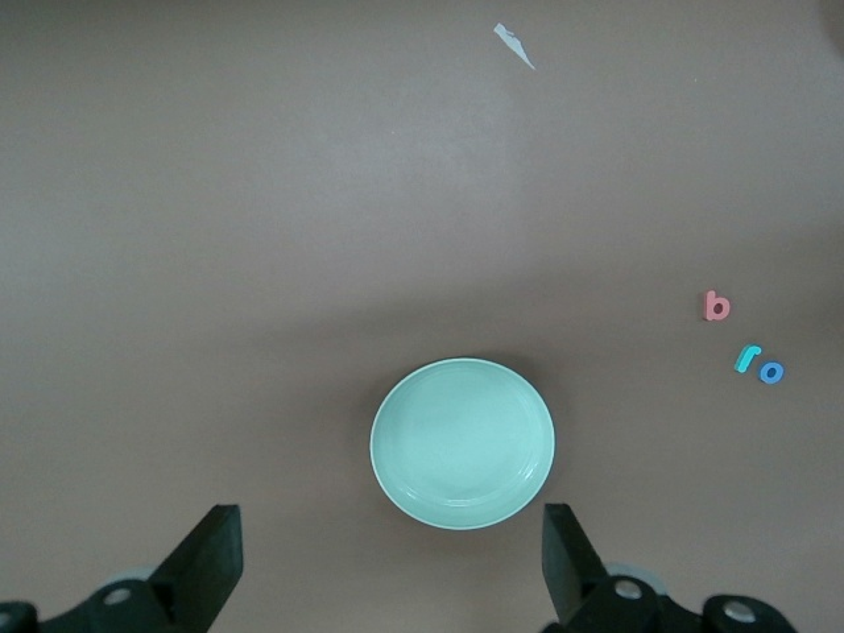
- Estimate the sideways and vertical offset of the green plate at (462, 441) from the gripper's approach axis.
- 5.0 cm to the right; 10.4 cm down.
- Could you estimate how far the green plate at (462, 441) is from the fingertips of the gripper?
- Roughly 41.0 cm.
